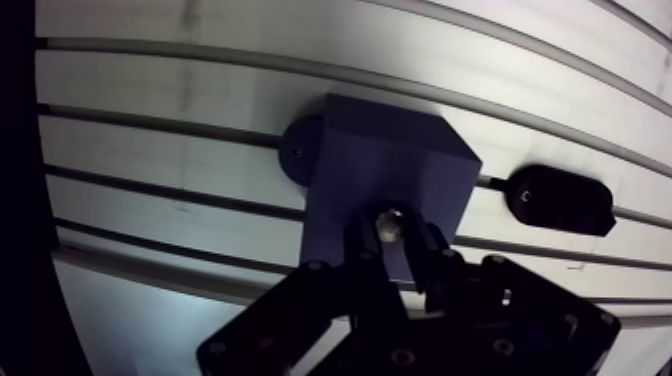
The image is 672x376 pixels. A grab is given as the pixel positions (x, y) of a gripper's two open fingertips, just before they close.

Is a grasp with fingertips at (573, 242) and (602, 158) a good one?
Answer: Yes

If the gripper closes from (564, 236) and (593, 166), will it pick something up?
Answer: Yes

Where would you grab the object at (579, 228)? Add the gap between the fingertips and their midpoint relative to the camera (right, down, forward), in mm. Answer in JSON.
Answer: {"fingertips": [[565, 235], [586, 166]], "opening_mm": 60, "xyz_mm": [192, 8, 244]}

